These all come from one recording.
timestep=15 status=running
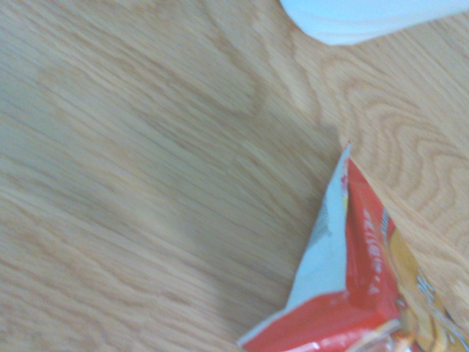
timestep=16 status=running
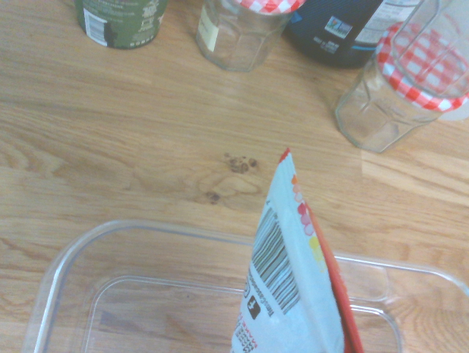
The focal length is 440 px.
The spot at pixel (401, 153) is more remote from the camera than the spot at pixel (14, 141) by 100 millimetres.
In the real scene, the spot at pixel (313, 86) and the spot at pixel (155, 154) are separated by 174 millimetres, point to point.
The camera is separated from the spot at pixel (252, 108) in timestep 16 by 401 millimetres.
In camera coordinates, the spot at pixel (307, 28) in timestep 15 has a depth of 200 millimetres.
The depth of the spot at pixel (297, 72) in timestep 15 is 206 millimetres.
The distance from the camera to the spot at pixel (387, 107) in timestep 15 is 232 millimetres.
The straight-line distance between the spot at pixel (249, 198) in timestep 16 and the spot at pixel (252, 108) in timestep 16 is 87 millimetres.
